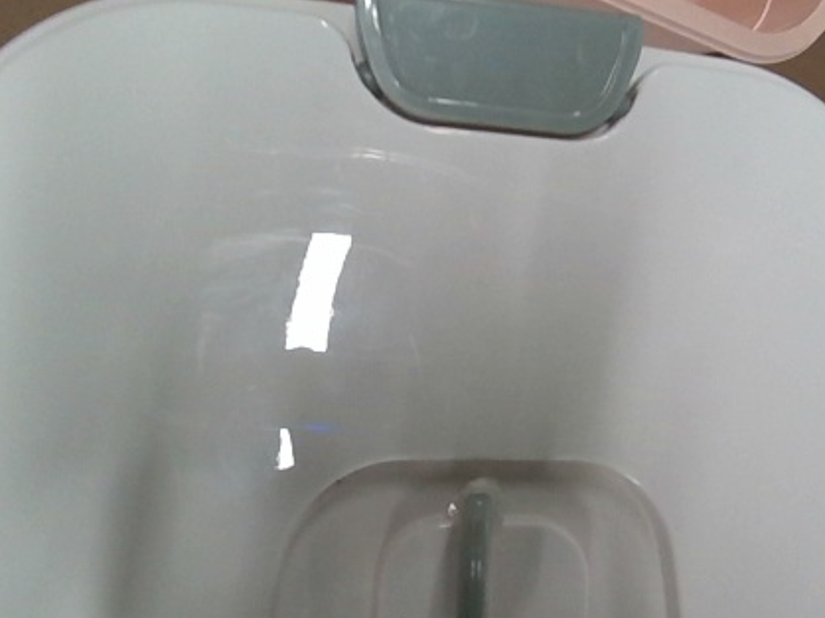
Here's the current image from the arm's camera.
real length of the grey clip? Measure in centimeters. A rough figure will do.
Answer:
6 centimetres
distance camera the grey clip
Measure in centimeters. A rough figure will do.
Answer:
16 centimetres
